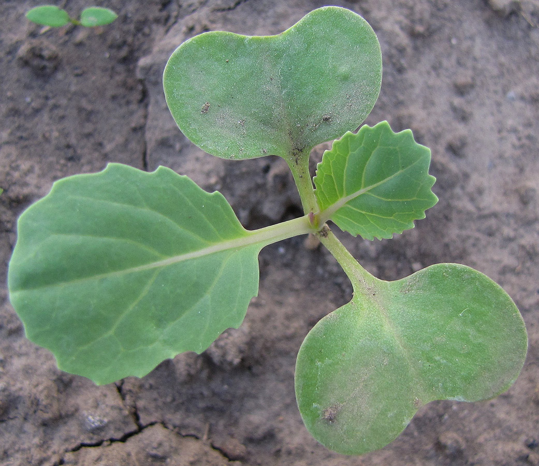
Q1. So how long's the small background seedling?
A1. 10 millimetres

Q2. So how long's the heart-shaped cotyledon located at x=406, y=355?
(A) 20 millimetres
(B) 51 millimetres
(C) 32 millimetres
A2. A

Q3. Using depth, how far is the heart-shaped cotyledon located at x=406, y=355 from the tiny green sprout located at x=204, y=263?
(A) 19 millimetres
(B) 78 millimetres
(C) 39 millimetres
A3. A

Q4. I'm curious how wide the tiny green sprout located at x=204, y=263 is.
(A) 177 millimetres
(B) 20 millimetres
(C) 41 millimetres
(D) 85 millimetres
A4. C

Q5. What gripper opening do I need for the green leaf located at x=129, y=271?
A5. 17 millimetres

